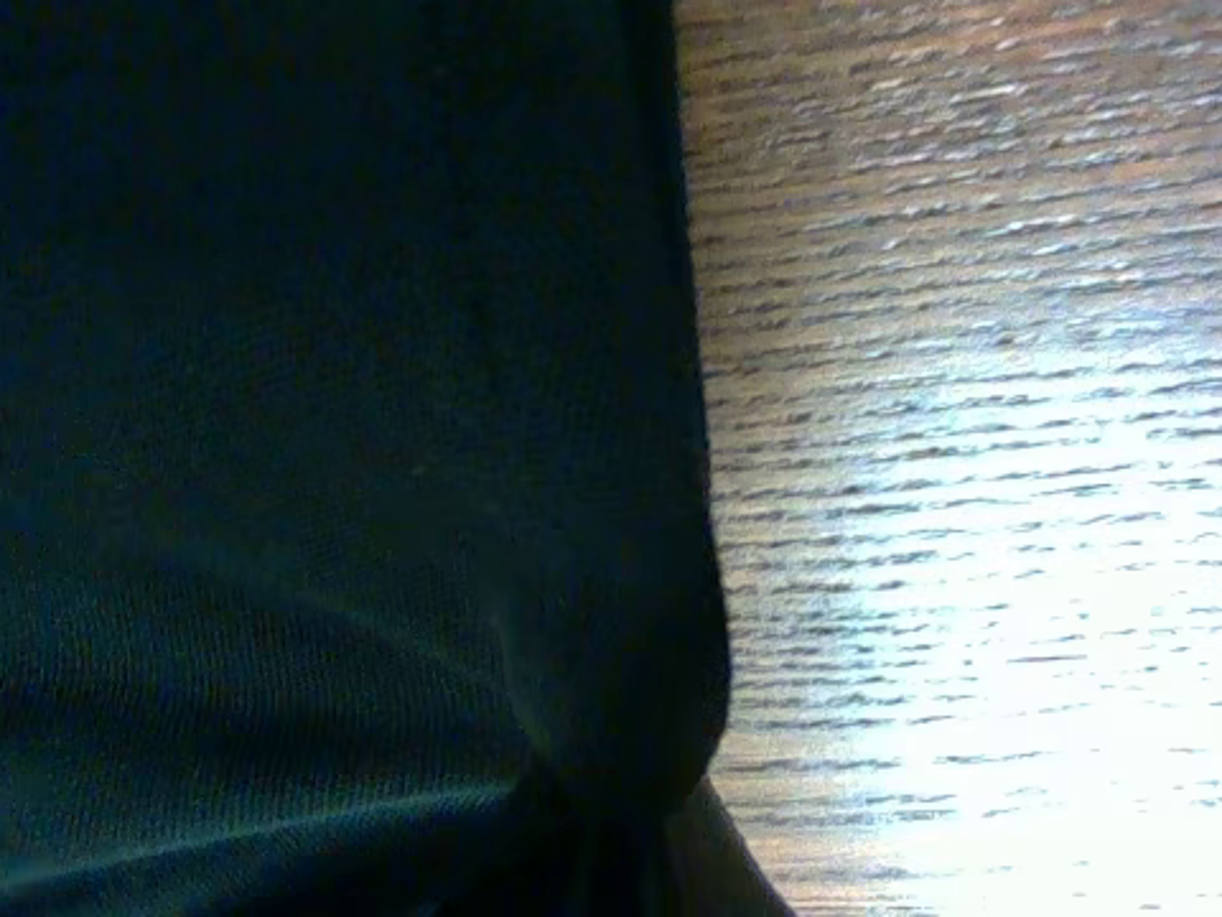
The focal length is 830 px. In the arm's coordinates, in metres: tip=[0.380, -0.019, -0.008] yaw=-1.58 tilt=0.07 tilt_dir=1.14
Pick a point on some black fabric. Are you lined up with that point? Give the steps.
Black fabric: at (268, 640)
Spot straight below the gripper: (613, 747)
Error right in the picture ≈ -0.039 m
Error up in the picture ≈ 0.014 m
Picture right, in the arm's axes = (cos(yaw), sin(yaw)) = (cos(-1.58), sin(-1.58)) = (-0.009, -1.000)
Picture up, in the arm's axes = (-sin(yaw), cos(yaw)) = (1.000, -0.009)
Move = error right × picture right + error up × picture up = -0.039 × (-0.009, -1.000) + 0.014 × (1.000, -0.009) = (0.014, 0.039) m
Target = tip + move = (0.380, -0.019) + (0.014, 0.039) = (0.394, 0.020) m
Distance to move = √(0.014² + 0.039²) = 0.041 m
Lined up (within 0.02 m)? 0.041 ≥ 0.02, so no
